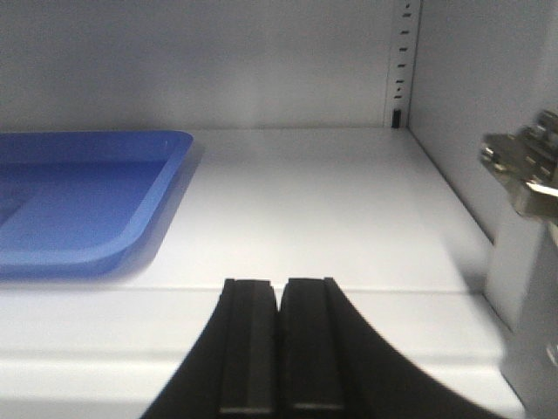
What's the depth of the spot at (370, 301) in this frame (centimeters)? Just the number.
27.8
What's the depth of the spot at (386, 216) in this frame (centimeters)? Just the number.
37.5
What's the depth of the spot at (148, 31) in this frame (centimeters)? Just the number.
57.0
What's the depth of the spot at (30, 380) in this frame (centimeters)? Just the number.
23.7
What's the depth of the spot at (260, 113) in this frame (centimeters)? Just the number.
61.2
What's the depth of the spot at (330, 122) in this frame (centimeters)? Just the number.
61.2
